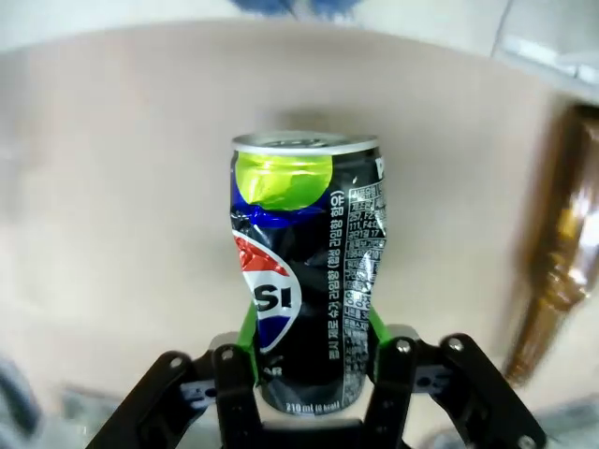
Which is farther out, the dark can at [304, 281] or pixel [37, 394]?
Pixel [37, 394]
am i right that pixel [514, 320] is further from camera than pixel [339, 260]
Yes
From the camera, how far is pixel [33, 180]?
Approx. 188 mm
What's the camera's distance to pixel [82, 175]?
Approx. 185 mm
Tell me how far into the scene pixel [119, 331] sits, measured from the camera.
Approx. 226 mm
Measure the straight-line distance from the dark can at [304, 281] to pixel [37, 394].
Approx. 383 mm
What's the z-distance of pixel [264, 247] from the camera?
Approx. 100 mm
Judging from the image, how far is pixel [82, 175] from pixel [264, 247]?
Approx. 159 mm
